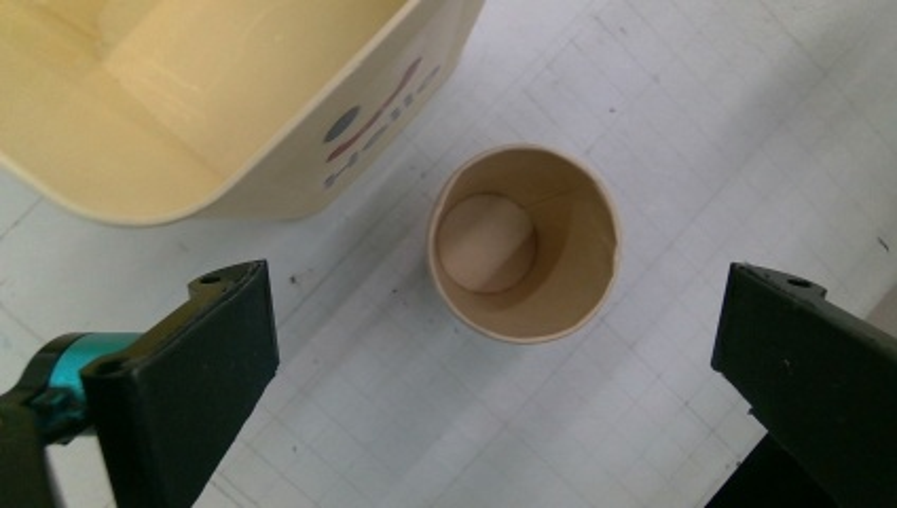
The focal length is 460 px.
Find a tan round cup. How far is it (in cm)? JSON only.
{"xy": [525, 227], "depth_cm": 24.7}
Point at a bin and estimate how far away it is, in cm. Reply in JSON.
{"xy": [197, 106], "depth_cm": 22.7}
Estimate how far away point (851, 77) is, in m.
0.27
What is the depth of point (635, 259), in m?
0.26
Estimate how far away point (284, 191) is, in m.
0.14
